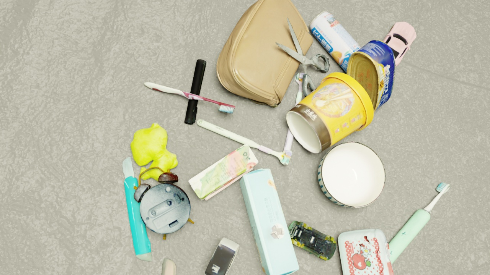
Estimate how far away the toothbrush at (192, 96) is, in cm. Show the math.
Opposite edges: (143, 83), (233, 110)
Physical span across the line of sight: about 17.5 cm
Apparent span = sqrt((233 - 143)^2 + (110 - 83)^2) = 94 px
Focal length: about 350 px
Depth = focal length * physical span / apparent span = 350 * 17.5 / 94 = 65.2 cm
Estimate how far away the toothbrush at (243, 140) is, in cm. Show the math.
Opposite edges: (199, 119), (289, 161)
Physical span across the line of sight: about 18.7 cm
Apparent span = sqrt((289 - 199)^2 + (161 - 119)^2) = 99 px
Depth = focal length * physical span / apparent span = 350 * 18.7 / 99 = 66.1 cm
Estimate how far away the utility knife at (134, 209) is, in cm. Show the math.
Opposite edges: (124, 160), (145, 260)
Physical span across the line of sight: about 18.1 cm
Apparent span = sqrt((145 - 124)^2 + (260 - 160)^2) = 102 px
Depth = focal length * physical span / apparent span = 350 * 18.1 / 102 = 62.1 cm
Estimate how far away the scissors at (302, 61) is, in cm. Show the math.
Opposite edges: (287, 21), (329, 63)
Physical span across the line of sight: about 11.3 cm
Apparent span = sqrt((329 - 287)^2 + (63 - 21)^2) = 59 px
Depth = focal length * physical span / apparent span = 350 * 11.3 / 59 = 67.0 cm
